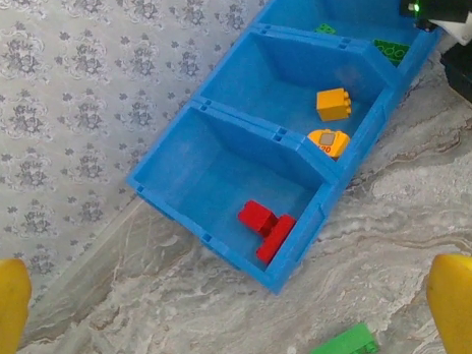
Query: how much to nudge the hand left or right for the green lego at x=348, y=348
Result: 4.8 in right, more or less.
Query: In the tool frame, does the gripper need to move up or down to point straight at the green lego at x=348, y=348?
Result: You'd move down.
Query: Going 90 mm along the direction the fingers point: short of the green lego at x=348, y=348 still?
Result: Yep.
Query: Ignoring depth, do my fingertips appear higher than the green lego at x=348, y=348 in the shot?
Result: Yep.
